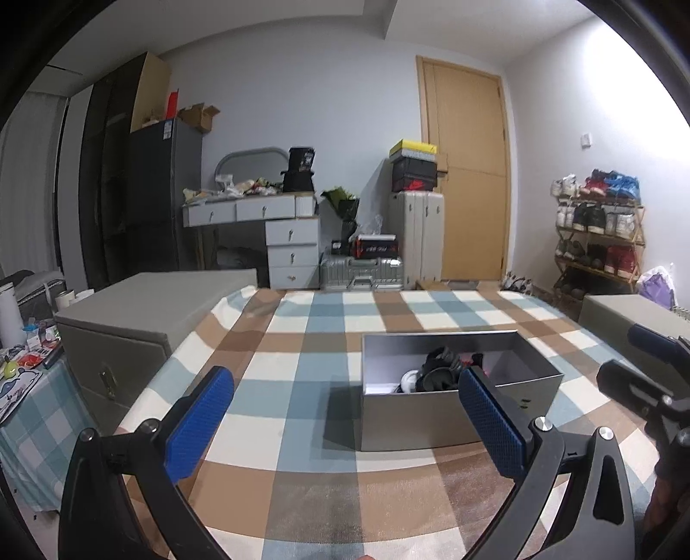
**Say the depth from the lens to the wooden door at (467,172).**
Close to 200.1 centimeters.

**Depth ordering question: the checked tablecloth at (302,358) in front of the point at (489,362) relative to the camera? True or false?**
False

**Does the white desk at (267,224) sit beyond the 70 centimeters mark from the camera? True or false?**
True

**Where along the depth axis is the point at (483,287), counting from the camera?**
Roughly 212.1 centimeters.

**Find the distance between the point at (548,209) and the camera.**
That's 163.4 centimeters.

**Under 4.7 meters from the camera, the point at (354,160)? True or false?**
True

